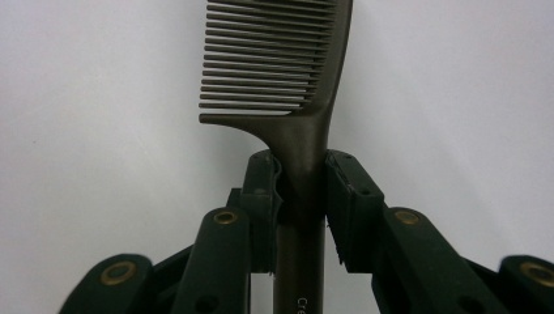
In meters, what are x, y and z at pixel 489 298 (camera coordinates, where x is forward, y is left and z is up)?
(0.046, -0.035, -0.023)

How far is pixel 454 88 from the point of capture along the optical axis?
16.2 centimetres

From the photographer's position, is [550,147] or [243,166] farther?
[550,147]

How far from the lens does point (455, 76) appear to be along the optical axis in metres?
0.162

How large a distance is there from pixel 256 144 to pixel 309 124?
0.221 ft

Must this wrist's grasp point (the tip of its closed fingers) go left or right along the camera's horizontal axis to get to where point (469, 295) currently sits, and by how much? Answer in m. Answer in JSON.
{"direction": "right", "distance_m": 0.023}

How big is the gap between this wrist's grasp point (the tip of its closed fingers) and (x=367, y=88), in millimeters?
74

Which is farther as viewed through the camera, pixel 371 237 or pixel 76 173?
pixel 76 173

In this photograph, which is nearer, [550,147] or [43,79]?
[43,79]

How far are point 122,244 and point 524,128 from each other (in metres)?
0.228

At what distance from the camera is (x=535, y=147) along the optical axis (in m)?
0.164

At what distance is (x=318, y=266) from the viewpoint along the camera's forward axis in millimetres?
86

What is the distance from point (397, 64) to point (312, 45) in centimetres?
9.9

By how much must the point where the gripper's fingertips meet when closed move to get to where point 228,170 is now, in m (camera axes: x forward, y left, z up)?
(0.031, 0.033, -0.001)

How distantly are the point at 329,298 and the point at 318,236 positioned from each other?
7.6 cm

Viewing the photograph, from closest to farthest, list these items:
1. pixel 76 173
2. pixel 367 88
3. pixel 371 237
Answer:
1. pixel 371 237
2. pixel 76 173
3. pixel 367 88

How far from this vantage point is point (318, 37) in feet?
0.268

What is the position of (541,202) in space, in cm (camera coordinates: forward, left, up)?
(16.2, -15.2, -2.6)

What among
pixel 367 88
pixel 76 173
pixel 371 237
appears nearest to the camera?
pixel 371 237

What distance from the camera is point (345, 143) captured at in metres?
0.151

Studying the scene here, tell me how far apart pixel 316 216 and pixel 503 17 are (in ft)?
0.595

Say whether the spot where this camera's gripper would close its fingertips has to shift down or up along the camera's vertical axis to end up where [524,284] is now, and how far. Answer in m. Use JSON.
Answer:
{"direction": "down", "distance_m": 0.017}

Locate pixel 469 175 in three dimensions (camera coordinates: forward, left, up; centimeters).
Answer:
(15.8, -10.8, -1.1)

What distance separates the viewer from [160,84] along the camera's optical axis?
14.3 cm

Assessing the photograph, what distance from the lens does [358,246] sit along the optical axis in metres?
0.072

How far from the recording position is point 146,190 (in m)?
0.138

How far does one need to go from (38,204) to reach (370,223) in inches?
5.84
